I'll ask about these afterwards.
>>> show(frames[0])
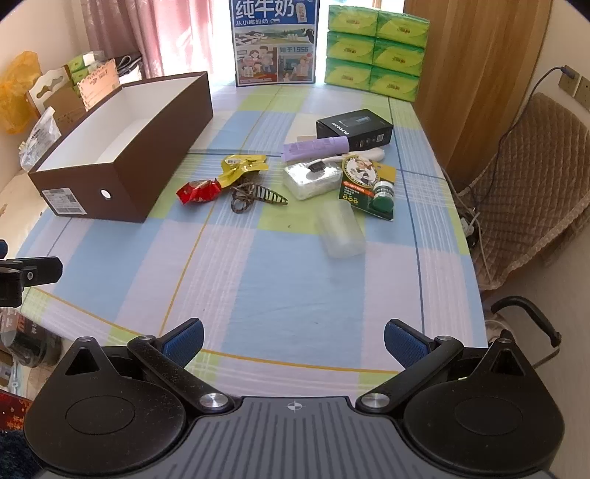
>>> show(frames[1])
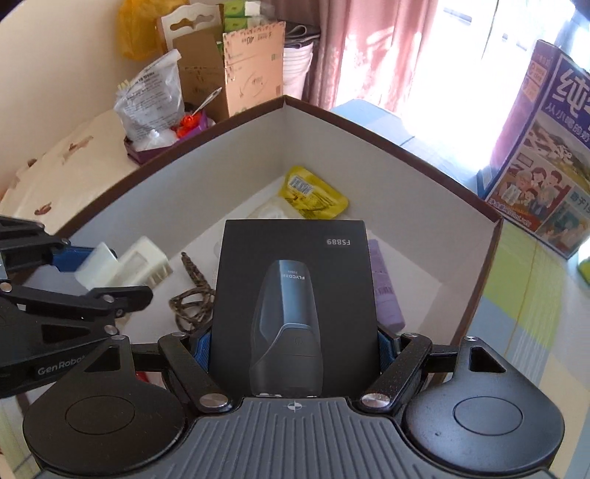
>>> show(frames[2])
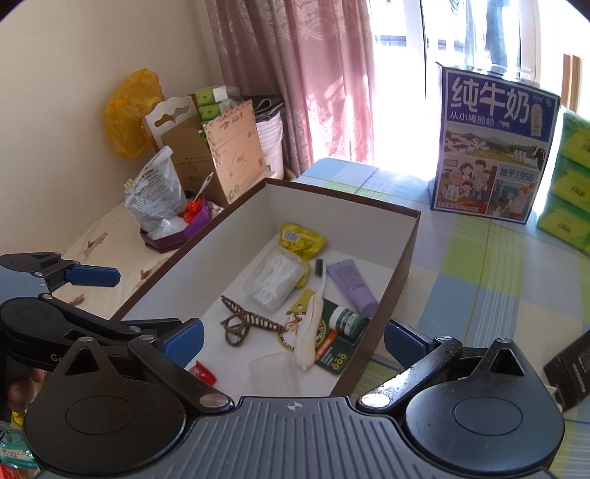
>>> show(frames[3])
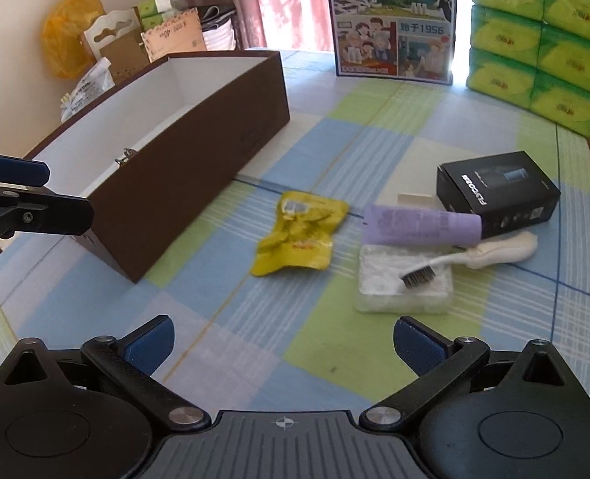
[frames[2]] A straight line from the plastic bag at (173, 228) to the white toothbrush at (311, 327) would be 799 millimeters long.
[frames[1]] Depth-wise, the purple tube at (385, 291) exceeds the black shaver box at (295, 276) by 140 millimeters.
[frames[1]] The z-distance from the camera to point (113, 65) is 918 millimeters.
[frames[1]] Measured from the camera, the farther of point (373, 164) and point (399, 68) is point (399, 68).
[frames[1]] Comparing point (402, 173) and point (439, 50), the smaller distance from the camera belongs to point (402, 173).
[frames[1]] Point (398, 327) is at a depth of 225 millimeters.
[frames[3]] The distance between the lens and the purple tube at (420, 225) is 280 millimeters.
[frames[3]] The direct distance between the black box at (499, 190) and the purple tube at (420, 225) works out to 104 millimeters.
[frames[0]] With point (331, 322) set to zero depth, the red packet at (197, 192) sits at 95 millimeters.
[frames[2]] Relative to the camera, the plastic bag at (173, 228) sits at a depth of 969 millimeters.
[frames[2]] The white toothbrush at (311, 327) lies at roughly 343 millimeters from the camera.
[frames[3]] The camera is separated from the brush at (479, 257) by 263 millimeters.
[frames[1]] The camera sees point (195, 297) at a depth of 244 millimeters.
